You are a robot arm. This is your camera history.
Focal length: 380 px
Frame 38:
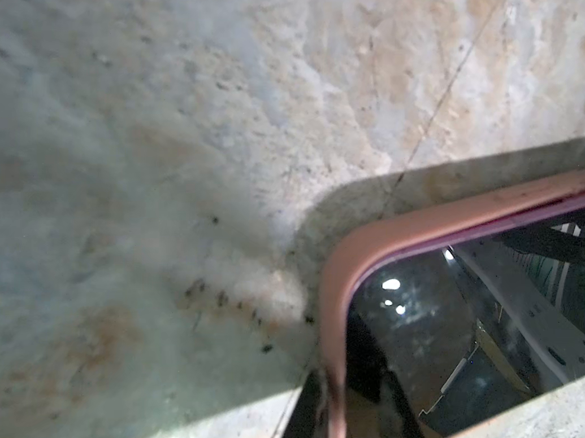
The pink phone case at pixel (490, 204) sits 94 millimeters from the camera.
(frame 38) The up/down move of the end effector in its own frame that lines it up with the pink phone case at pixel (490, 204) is 39 millimeters up.
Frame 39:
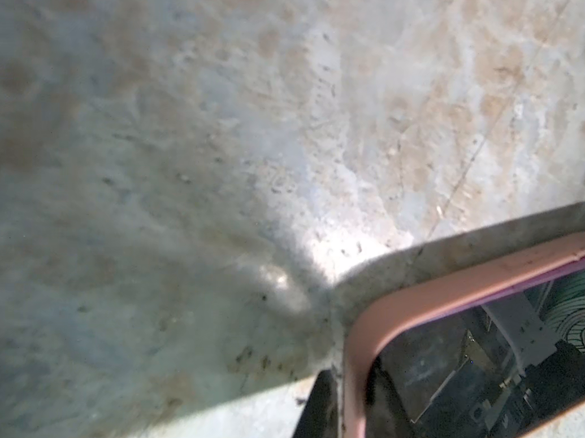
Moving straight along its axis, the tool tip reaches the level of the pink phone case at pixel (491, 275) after 21 millimeters.
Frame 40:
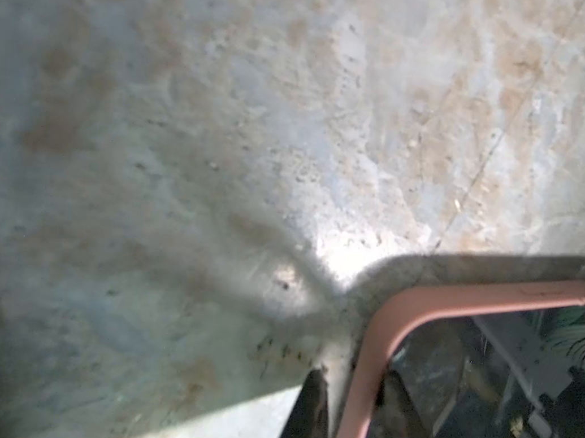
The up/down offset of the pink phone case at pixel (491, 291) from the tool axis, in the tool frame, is 9 millimeters up.
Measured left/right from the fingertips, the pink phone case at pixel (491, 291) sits 42 millimeters right.
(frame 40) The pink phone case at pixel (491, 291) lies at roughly 111 millimeters from the camera.
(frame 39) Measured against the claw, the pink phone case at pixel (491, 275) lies right.
